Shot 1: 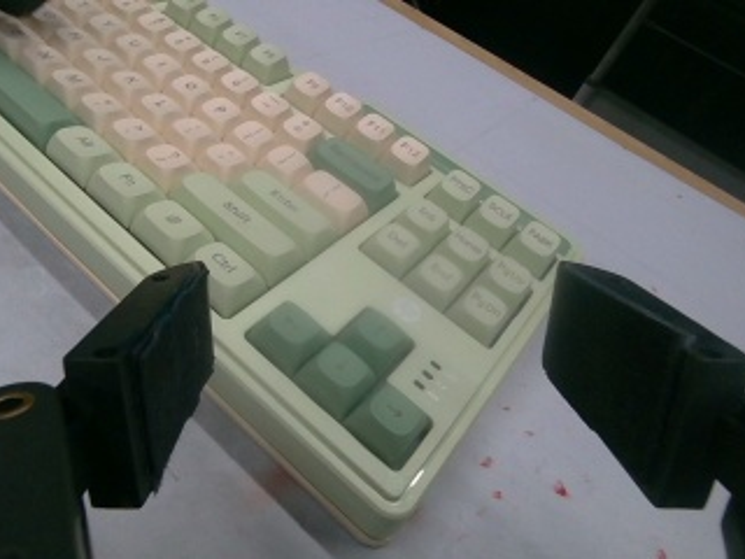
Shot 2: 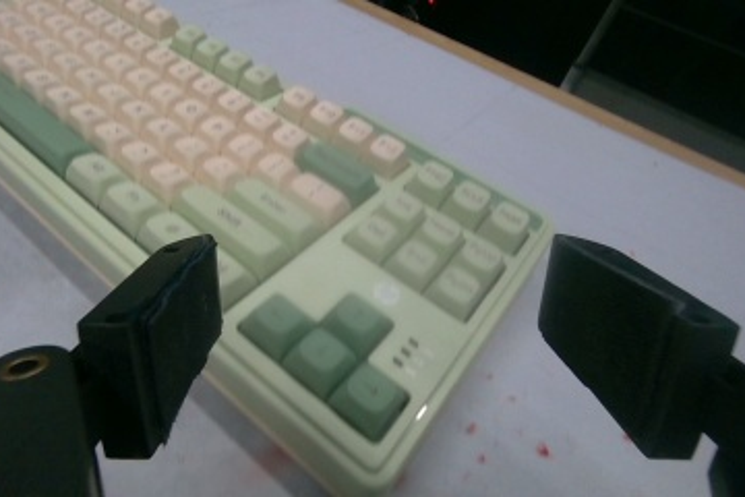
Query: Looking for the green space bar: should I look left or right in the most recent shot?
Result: Left
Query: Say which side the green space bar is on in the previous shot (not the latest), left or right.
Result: Left
